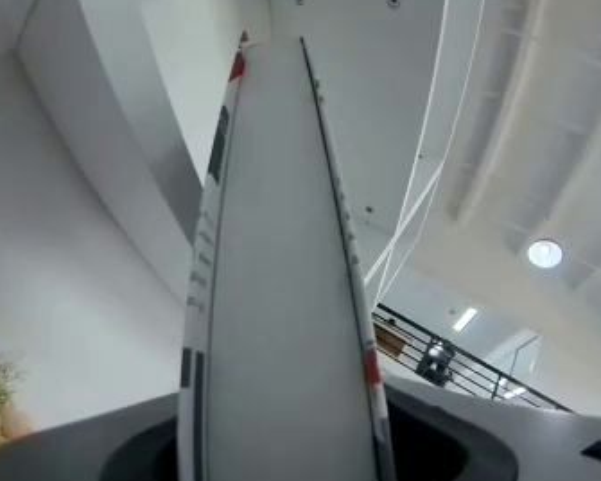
1. Report the depth value at the surface at x=304, y=270. Use a full sentence.
The range from the camera to the surface at x=304, y=270 is 3 inches.
2. Depth estimate for the surface at x=354, y=291, please. Use a full sentence.
The scene depth at the surface at x=354, y=291 is 3 inches.
3. Please report the distance between the lens and the surface at x=359, y=352. Use a full sentence.
The picture puts the surface at x=359, y=352 at a depth of 3 inches.
4. What's the distance from my viewpoint to the surface at x=266, y=166? Use a full sentence.
From the lens, the surface at x=266, y=166 is about 4 inches away.
5. need distance the surface at x=359, y=352 to the surface at x=304, y=270
Use a full sentence.
Going straight from the surface at x=359, y=352 to the surface at x=304, y=270 covers 1 inch.
6. Tell me the distance from the viewpoint to the surface at x=374, y=85. Use a full sentence.
The range from the camera to the surface at x=374, y=85 is 12 inches.
7. How far off is the surface at x=348, y=444 from whoever took this picture? Use a full sentence.
The surface at x=348, y=444 is at a depth of 2 inches.
8. How far does the surface at x=284, y=253 lie from the point of view of this shot? Use a full sentence.
From the lens, the surface at x=284, y=253 is about 3 inches away.
